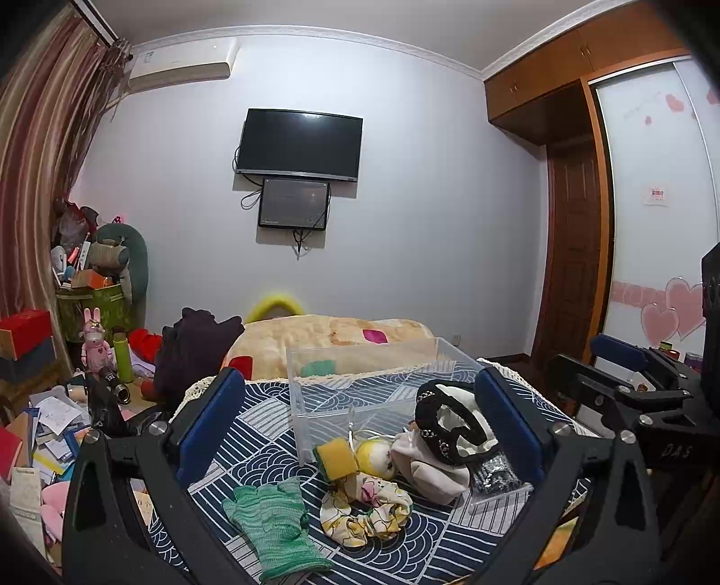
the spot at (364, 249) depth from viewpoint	172.2 cm
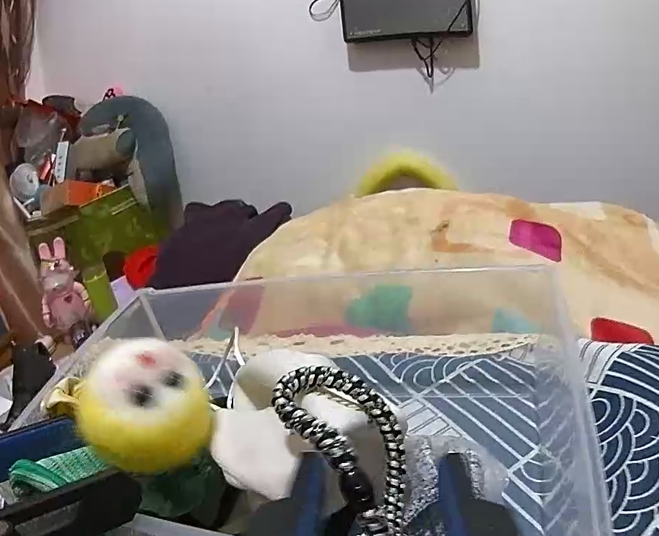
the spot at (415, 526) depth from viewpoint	12.6 cm
